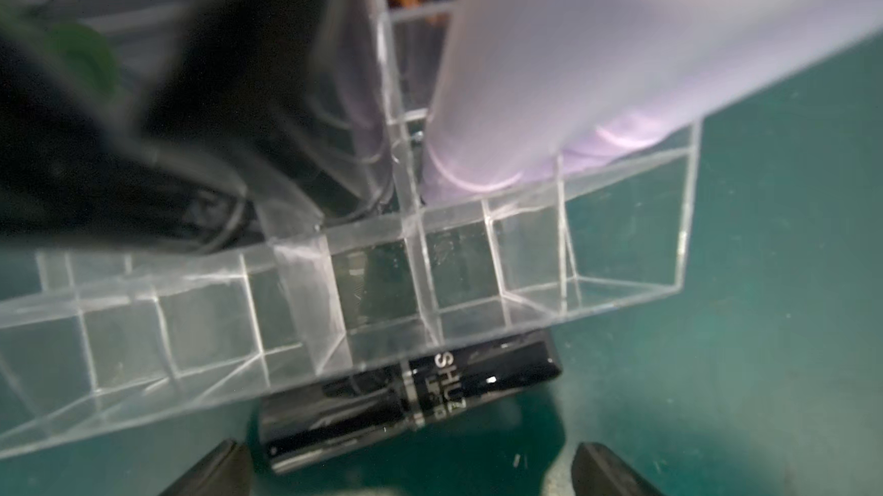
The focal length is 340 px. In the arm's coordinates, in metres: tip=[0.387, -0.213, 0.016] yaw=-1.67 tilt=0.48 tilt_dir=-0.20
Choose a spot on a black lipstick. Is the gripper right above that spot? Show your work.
Black lipstick: at (404, 395)
Where the gripper would land: (411, 452)
Gap right in the picture ≈ -0.003 m
Gap up in the picture ≈ 0.021 m
Picture right, in the arm's axes = (cos(yaw), sin(yaw)) = (cos(-1.67), sin(-1.67)) = (-0.099, -0.995)
Picture up, in the arm's axes = (-sin(yaw), cos(yaw)) = (0.995, -0.099)
Move = gap right · picture right + gap up · picture up = -0.003 · (-0.099, -0.995) + 0.021 · (0.995, -0.099) = (0.021, 0.001) m
Goal = tip + move = (0.387, -0.213) + (0.021, 0.001) = (0.408, -0.212) m
Distance to move = √(0.021² + 0.001²) = 0.021 m
Lined up (within 0.02 m)? 0.021 ≥ 0.02, so no
